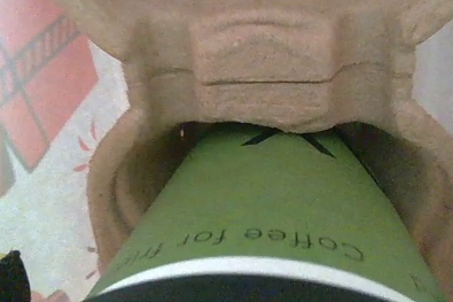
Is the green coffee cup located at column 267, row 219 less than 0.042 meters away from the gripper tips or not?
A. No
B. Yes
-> B. Yes
